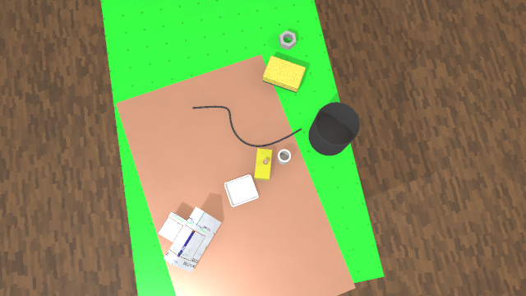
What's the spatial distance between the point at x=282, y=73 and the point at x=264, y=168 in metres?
0.233
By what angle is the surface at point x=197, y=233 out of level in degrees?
60
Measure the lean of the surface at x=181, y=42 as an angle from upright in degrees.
90
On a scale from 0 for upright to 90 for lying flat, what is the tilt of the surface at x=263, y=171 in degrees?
90
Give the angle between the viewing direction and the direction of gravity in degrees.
13
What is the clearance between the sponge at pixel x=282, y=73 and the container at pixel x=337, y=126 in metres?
0.084
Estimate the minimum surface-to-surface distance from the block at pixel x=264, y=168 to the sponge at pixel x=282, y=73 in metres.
0.161
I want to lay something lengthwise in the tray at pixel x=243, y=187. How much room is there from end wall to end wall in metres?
0.061
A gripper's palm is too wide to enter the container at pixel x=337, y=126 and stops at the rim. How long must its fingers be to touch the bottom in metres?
0.103
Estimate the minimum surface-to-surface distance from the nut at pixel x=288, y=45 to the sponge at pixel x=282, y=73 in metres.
0.044
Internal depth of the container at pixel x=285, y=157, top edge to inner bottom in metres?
0.032
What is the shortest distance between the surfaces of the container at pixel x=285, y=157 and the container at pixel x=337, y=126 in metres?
0.060
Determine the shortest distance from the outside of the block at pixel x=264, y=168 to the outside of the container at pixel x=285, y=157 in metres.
0.014
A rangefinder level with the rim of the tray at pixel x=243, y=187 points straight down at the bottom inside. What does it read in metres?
0.008
